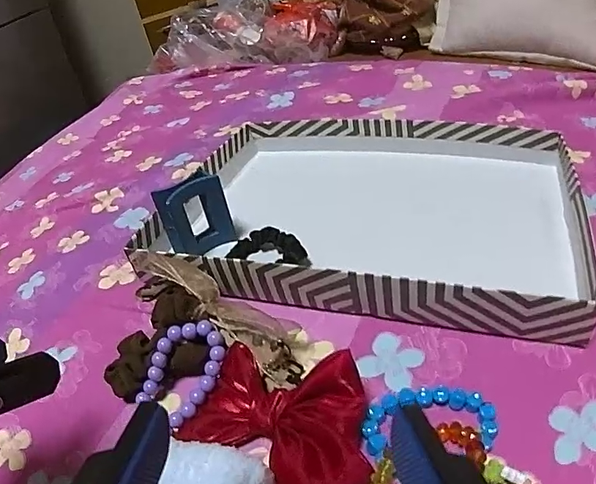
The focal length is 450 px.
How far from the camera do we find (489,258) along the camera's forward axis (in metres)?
0.30

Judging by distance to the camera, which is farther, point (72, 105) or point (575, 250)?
point (72, 105)

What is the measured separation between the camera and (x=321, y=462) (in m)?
0.18

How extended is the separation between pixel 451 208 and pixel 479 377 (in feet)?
0.54

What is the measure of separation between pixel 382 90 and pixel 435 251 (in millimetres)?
381

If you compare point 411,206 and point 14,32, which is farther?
point 14,32

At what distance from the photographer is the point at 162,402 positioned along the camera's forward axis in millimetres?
250

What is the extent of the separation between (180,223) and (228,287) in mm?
74

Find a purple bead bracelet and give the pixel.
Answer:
(183, 366)

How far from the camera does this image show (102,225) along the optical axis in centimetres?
45.4

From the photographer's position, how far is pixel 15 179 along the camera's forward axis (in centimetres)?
69.1

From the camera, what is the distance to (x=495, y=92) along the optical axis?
1.669ft

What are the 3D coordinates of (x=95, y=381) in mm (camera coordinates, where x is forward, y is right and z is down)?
(274, -139, 93)

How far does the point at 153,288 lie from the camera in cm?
30.1

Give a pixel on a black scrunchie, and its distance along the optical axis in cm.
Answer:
(266, 242), 34.4 cm

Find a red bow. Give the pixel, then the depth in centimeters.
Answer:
[296, 424], 20.3 centimeters

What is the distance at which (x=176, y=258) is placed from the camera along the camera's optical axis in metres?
0.29

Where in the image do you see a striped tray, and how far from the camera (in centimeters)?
[397, 292], 24.9 centimeters

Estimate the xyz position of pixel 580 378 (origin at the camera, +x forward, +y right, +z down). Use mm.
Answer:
(206, 159, 70)

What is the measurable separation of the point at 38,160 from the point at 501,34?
3.064ft
